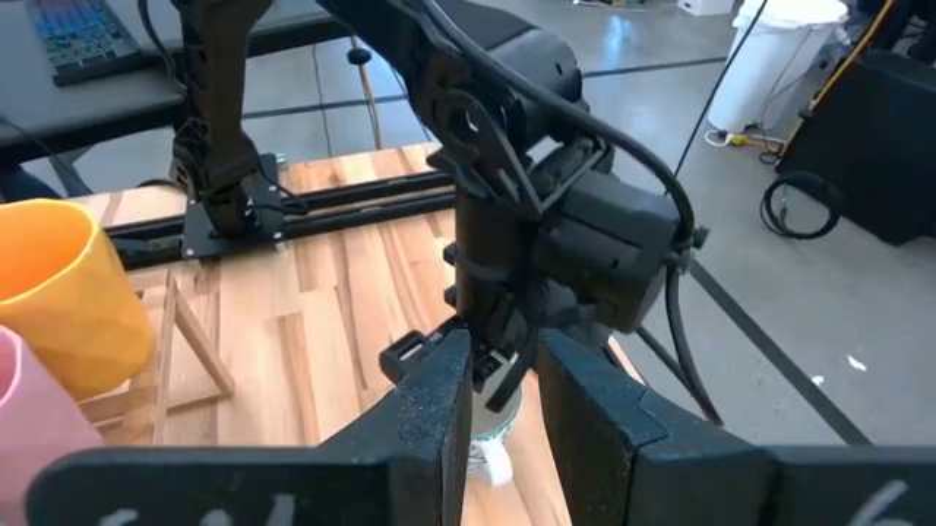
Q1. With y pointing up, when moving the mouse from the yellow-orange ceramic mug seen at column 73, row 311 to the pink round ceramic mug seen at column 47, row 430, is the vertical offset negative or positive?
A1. negative

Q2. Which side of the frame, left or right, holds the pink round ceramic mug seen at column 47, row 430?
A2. left

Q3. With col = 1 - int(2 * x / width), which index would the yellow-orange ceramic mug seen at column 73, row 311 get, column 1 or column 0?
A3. column 1

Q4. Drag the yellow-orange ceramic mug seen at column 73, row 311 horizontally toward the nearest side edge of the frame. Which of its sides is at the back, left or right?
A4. right

